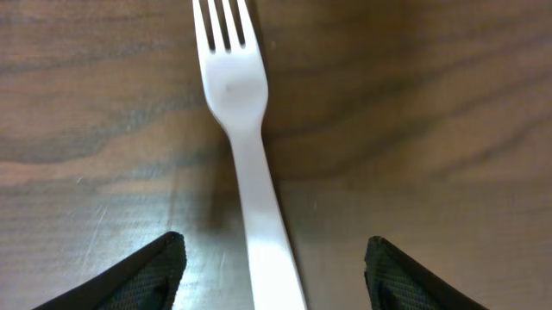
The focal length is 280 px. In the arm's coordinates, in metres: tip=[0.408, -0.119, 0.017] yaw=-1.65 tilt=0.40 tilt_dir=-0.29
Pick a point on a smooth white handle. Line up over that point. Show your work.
Smooth white handle: at (272, 269)
Spot straight below the gripper: (267, 231)
Offset right in the image ≈ 0.002 m
Offset up in the image ≈ -0.018 m
Image right, in the arm's axes = (cos(yaw), sin(yaw)) = (cos(-1.65), sin(-1.65)) = (-0.079, -0.997)
Image up, in the arm's axes = (-sin(yaw), cos(yaw)) = (0.997, -0.079)
Move = offset right · image right + offset up · image up = 0.002 · (-0.079, -0.997) + (-0.018) · (0.997, -0.079) = (-0.018, -0.001) m
New position = tip + move = (0.408, -0.119) + (-0.018, -0.001) = (0.390, -0.120) m
Distance to move = √((-0.018)² + (-0.001)²) = 0.018 m
Lined up before moving (within 0.02 m)? 0.018 < 0.02, so yes
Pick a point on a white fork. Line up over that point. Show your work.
White fork: at (233, 69)
Spot straight below the gripper: (267, 231)
Offset right in the image ≈ -0.016 m
Offset up in the image ≈ 0.069 m
Image right, in the arm's axes = (cos(yaw), sin(yaw)) = (cos(-1.65), sin(-1.65)) = (-0.079, -0.997)
Image up, in the arm's axes = (-sin(yaw), cos(yaw)) = (0.997, -0.079)
Move = offset right · image right + offset up · image up = -0.016 · (-0.079, -0.997) + 0.069 · (0.997, -0.079) = (0.070, 0.011) m
New position = tip + move = (0.408, -0.119) + (0.070, 0.011) = (0.478, -0.108) m
Distance to move = √(0.070² + 0.011²) = 0.071 m
Lined up before moving (within 0.02 m)? 0.071 ≥ 0.02, so no
